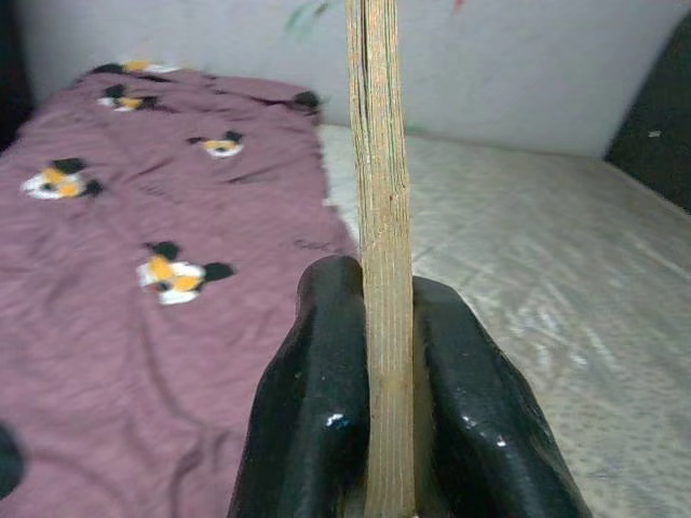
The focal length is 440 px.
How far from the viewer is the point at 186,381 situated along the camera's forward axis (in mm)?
478

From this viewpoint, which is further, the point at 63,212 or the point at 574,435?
the point at 63,212

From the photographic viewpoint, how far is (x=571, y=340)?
0.697 metres

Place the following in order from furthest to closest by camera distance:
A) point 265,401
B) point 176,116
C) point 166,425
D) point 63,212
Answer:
point 176,116 > point 63,212 > point 166,425 > point 265,401

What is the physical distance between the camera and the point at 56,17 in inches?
42.65

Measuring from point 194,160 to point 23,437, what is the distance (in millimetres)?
617

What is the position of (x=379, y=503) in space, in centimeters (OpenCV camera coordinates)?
(0.5, 4.0, 7.1)

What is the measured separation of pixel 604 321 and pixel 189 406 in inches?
26.69

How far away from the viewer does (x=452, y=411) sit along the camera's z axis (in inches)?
2.32

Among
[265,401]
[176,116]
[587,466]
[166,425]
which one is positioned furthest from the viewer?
[176,116]

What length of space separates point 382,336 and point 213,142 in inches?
38.73

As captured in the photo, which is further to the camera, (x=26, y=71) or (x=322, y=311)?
(x=26, y=71)

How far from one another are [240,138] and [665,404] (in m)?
0.927

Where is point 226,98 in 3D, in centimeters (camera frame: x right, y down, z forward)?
(-31.8, -41.7, 113.8)

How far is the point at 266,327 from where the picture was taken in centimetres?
56.6

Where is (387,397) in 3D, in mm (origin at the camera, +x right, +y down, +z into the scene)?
(6, 23, 73)

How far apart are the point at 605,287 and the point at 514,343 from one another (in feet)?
1.055

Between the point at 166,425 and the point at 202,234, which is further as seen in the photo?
the point at 202,234

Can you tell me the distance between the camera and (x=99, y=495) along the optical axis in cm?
37.1

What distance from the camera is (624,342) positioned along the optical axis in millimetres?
719

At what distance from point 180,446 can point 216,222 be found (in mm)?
408

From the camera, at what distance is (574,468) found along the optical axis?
1.644 ft

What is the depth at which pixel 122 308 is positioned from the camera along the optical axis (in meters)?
0.548
